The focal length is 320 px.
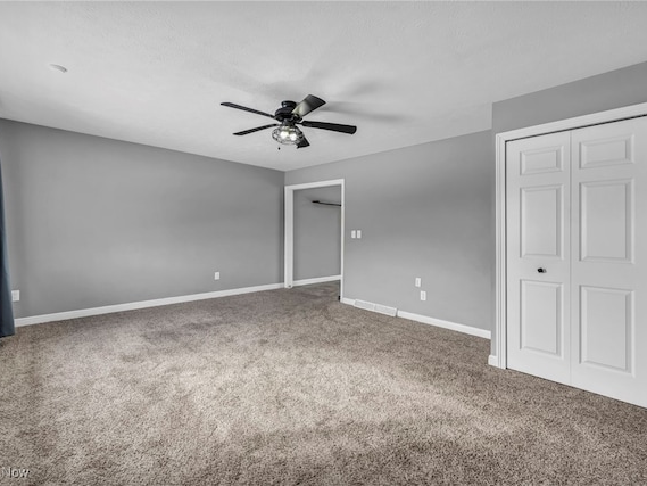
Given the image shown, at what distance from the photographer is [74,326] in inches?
153

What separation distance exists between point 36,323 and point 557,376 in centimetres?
552

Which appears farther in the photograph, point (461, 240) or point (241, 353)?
point (461, 240)

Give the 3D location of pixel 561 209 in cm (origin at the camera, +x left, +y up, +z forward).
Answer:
(-188, 26, 249)

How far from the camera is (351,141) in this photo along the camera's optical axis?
4294 millimetres

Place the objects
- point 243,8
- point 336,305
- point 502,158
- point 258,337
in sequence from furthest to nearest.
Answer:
point 336,305 > point 258,337 > point 502,158 > point 243,8

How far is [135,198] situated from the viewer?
15.3ft

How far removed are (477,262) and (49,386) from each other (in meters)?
4.18

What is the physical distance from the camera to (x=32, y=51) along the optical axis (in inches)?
88.2

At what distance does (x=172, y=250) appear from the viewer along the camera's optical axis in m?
5.05

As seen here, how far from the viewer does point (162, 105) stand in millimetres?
3167

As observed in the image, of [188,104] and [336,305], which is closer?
[188,104]

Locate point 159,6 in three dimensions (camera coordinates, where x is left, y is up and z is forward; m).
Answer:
(0.89, 1.29, 1.77)

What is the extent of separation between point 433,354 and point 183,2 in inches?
130

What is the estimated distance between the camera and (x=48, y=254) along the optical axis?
403 cm

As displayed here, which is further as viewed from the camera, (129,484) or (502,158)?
(502,158)

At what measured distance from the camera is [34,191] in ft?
12.9

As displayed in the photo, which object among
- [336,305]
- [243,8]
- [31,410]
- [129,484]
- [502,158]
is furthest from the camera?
[336,305]

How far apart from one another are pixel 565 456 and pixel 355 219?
3.88 meters

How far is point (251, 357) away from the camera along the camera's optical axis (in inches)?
118

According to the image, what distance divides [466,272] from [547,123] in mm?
1854

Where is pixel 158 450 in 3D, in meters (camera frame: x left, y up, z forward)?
(0.88, -1.11, 1.74)

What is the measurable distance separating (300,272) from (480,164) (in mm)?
4182
